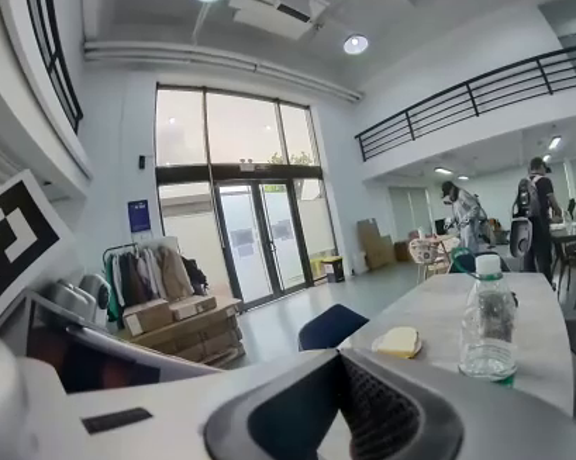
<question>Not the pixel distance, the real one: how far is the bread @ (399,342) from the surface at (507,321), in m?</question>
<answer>About 0.45 m.</answer>
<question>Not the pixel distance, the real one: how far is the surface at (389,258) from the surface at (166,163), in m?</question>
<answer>About 5.25 m.</answer>
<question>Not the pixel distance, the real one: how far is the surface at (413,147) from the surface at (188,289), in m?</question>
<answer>About 4.90 m.</answer>
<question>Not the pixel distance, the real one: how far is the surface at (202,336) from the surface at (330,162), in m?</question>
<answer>About 4.21 m.</answer>
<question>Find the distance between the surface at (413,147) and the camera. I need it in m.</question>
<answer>About 3.93 m.</answer>
